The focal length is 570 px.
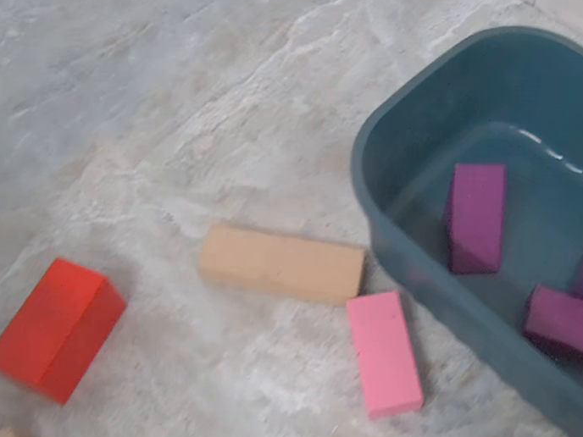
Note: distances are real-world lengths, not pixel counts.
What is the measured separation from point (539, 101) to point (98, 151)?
0.926 ft

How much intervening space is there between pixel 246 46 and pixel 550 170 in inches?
9.00

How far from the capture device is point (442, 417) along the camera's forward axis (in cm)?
27.9

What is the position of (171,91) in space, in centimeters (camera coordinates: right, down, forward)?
(-7.4, -7.6, 42.4)

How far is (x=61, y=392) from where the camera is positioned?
1.006 ft

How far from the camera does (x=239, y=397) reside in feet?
0.986

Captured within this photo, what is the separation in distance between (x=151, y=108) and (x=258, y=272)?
0.488 ft

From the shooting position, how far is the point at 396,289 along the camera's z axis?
32.2 cm

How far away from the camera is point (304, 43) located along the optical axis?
0.438 m

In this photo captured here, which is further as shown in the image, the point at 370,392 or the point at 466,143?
the point at 466,143

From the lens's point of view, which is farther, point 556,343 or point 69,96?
point 69,96

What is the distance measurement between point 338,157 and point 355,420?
0.163 meters

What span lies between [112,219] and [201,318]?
8.5 centimetres

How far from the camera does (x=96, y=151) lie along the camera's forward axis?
1.318ft

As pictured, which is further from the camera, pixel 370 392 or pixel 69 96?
pixel 69 96

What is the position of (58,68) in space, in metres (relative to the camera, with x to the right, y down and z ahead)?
(-0.149, -0.089, 0.445)

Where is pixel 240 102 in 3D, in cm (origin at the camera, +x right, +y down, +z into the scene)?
(-2.9, -6.9, 41.4)

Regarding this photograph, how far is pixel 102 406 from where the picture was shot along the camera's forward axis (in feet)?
1.011

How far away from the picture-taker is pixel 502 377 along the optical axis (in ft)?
0.914

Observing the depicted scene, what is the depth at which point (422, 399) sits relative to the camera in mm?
272

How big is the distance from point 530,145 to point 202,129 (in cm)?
21.6
